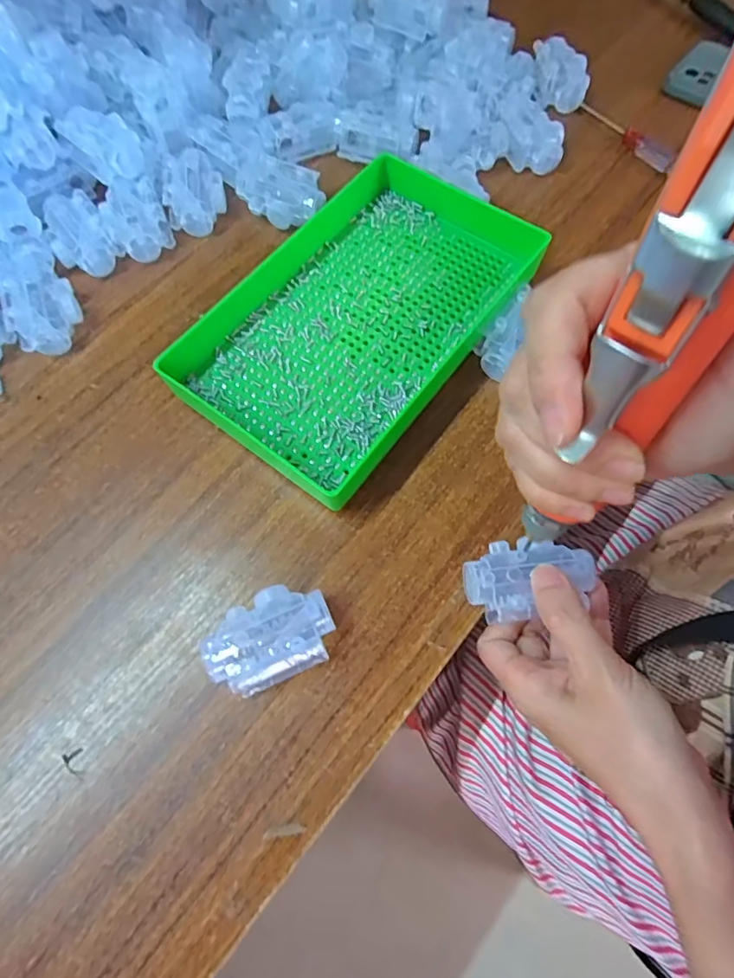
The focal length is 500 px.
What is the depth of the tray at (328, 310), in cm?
34.7
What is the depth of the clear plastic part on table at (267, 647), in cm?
27.5
